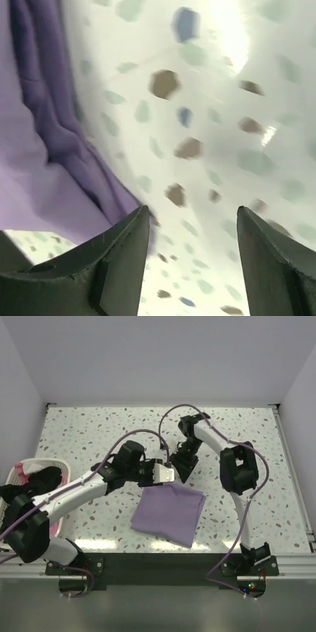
To be in line with the shirt at (11, 142), the fingertips should slide 8.8cm left.
Measured from the camera, the shirt at (11, 142) is 14.1cm away.
